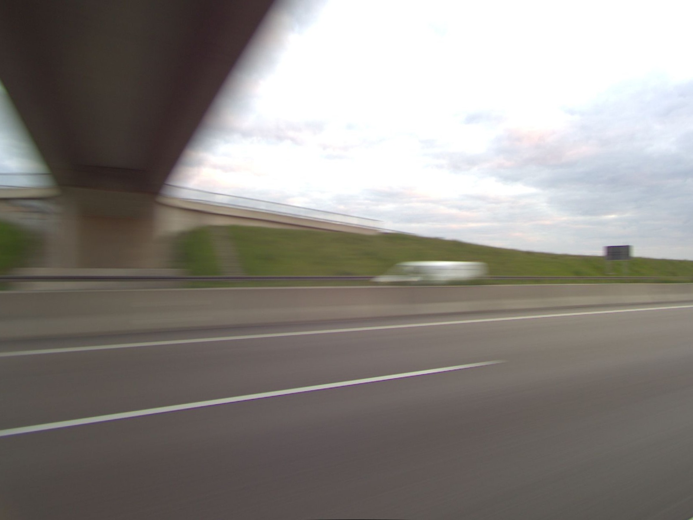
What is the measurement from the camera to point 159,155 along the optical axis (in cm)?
1601

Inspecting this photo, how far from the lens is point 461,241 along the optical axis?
49415mm

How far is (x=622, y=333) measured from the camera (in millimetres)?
9488

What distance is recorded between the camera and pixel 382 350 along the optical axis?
7.32m

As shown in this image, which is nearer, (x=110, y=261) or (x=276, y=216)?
(x=110, y=261)

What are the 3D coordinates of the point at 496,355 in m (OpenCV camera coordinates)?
(2.50, 1.53, 7.02)

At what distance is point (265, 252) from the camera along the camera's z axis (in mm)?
34870

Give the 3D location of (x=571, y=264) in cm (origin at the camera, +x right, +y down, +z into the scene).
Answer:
(2861, 60, 5312)

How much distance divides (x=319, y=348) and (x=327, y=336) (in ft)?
3.59

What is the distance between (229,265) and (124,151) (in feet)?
45.5

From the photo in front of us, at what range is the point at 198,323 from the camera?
29.7ft

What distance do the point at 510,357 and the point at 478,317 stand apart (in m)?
4.82

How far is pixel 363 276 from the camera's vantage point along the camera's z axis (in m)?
31.9

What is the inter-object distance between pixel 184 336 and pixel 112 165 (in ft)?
56.1

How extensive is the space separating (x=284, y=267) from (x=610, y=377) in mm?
29756

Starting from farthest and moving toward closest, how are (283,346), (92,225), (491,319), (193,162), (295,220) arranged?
(295,220) → (92,225) → (193,162) → (491,319) → (283,346)

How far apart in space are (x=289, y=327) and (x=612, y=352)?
6427 millimetres

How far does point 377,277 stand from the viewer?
32477 millimetres

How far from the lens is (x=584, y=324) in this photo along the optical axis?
35.6 feet

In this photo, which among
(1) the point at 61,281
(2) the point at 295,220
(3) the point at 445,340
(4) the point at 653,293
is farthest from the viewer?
(2) the point at 295,220

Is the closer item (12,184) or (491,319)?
(491,319)

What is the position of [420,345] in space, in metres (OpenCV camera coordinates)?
(1.36, 1.50, 7.79)
